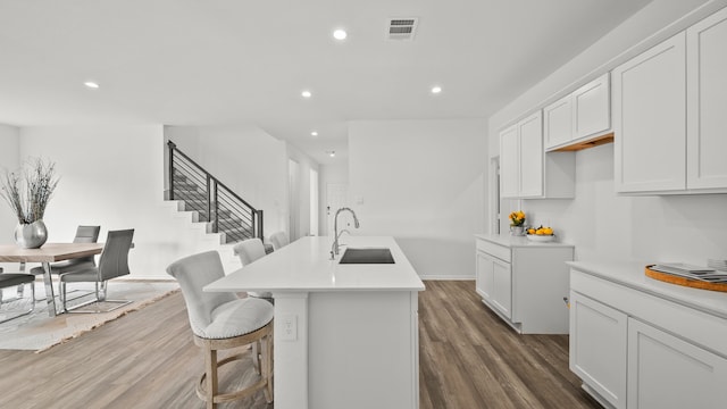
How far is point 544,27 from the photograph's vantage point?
2.44 m

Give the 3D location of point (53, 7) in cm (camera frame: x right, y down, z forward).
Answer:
(-217, -138, 214)

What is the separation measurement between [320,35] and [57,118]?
204 inches

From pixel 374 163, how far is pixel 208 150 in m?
4.30

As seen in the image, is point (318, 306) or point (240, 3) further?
point (240, 3)

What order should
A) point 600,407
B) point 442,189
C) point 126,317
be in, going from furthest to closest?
point 442,189, point 126,317, point 600,407

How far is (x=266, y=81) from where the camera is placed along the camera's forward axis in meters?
3.47

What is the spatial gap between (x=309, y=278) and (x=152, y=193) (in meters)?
5.06

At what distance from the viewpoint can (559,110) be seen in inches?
107

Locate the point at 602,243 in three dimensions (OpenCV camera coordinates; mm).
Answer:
(1996, 327, 2559)

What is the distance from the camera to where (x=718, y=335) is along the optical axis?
3.83 ft

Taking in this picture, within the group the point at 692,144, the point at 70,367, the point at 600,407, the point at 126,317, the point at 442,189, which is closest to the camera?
the point at 692,144

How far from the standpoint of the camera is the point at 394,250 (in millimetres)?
2689

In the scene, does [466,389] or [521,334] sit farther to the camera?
[521,334]

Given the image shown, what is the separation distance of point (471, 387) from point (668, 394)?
1.03m

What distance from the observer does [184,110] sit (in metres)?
4.54

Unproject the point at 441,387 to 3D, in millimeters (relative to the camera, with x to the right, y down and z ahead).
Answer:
(530, 1248, 2086)

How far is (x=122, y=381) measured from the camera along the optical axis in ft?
7.23

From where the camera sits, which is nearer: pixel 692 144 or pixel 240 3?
pixel 692 144

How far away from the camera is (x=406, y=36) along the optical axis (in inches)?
99.8

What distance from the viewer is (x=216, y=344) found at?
170cm

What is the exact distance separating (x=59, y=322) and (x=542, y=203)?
18.0 feet

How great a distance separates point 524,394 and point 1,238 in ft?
26.0
